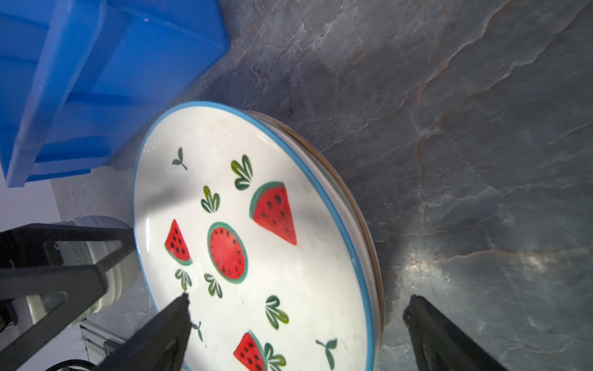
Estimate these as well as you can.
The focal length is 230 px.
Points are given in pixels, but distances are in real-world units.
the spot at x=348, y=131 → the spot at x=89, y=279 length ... 6 in
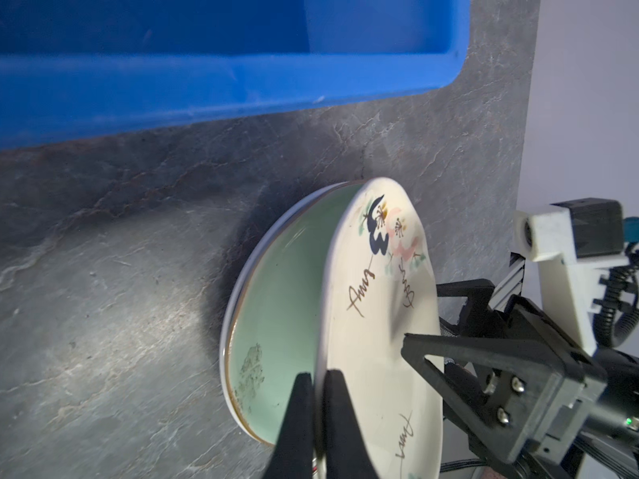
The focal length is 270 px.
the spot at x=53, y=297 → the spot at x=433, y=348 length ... 8 in
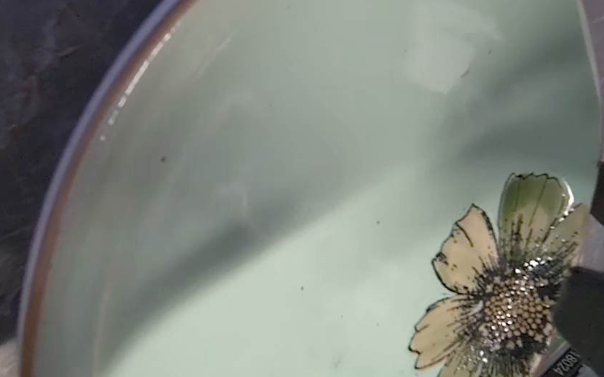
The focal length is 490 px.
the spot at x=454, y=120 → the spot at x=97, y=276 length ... 4 in
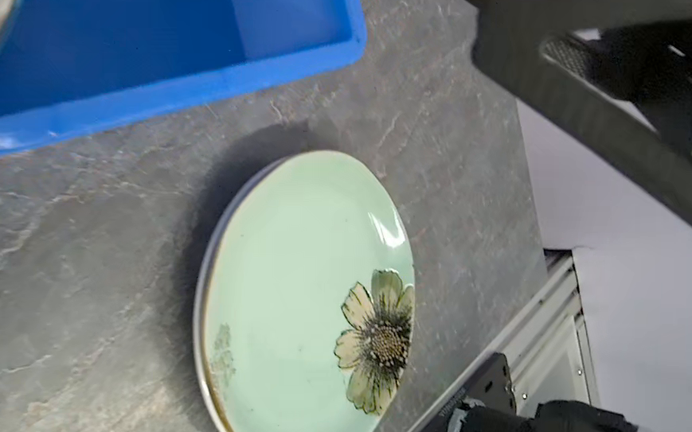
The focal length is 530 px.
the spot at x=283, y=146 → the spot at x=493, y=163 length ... 12 in
